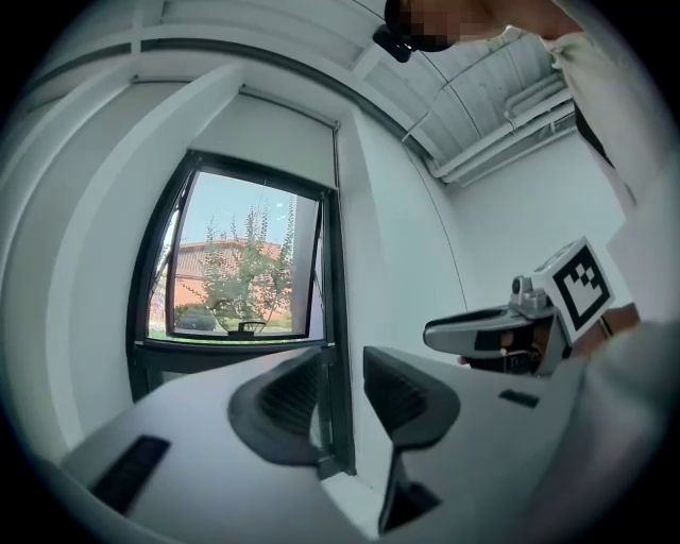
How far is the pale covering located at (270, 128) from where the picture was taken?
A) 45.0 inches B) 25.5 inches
B
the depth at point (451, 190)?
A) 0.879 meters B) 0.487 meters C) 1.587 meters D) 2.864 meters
C
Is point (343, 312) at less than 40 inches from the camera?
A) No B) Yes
B
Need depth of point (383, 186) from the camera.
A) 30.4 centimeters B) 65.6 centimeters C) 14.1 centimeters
B
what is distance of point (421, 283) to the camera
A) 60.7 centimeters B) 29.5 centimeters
A
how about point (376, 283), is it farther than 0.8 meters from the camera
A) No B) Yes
A
